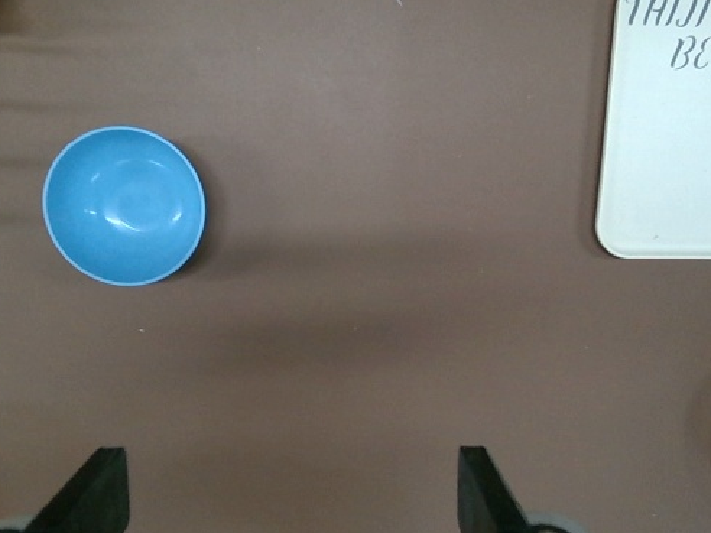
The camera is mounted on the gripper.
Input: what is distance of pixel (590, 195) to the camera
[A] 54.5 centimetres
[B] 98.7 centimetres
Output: A
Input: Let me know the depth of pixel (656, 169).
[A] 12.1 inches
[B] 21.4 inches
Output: B
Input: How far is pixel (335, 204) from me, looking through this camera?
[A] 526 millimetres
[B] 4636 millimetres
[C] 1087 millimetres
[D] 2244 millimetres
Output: A
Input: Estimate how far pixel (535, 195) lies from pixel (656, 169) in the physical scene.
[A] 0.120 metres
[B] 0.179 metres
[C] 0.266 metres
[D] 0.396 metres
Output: A
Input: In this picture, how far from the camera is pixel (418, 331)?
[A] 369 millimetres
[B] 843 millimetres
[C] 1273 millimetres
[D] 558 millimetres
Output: D
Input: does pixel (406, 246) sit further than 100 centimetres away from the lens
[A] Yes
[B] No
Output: B
